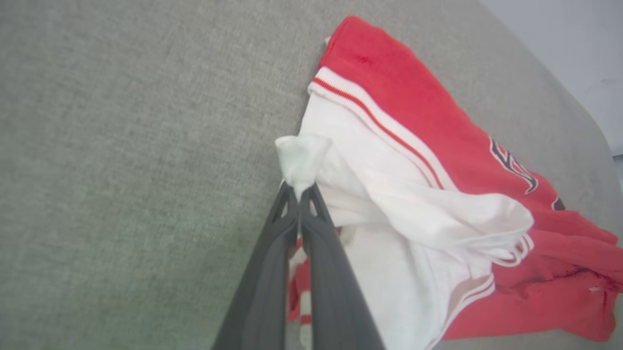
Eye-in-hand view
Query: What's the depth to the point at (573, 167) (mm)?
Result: Approximately 286 millimeters.
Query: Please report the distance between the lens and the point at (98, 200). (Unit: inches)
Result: Approximately 3.8 inches.
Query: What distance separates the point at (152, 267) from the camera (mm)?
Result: Approximately 100 millimeters.
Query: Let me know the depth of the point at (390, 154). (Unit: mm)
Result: Approximately 159 millimeters.
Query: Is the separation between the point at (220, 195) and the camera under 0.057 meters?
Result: No.
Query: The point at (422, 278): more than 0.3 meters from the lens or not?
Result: No.
